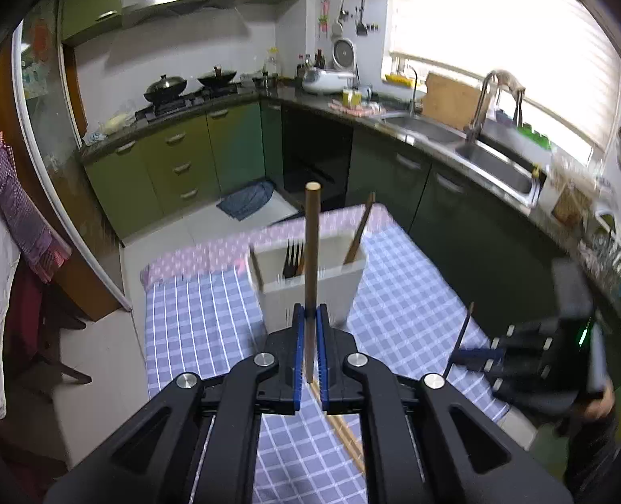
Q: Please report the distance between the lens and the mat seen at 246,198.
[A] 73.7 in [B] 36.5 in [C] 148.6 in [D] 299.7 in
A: [A]
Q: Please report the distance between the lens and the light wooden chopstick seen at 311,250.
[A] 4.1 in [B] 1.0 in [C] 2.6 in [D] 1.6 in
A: [A]
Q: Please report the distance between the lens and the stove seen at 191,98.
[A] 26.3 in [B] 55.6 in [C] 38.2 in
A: [B]
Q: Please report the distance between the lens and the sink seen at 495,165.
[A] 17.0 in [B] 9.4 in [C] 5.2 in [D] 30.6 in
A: [D]
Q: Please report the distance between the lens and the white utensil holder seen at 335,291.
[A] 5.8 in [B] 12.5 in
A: [B]
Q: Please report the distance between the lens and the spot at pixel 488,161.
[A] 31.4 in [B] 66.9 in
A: [A]
